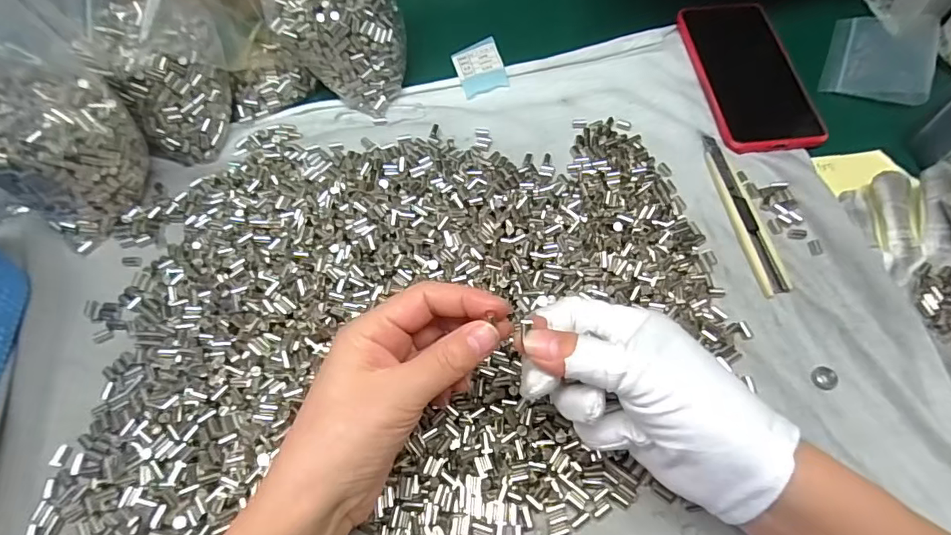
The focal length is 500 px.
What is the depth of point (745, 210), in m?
0.363
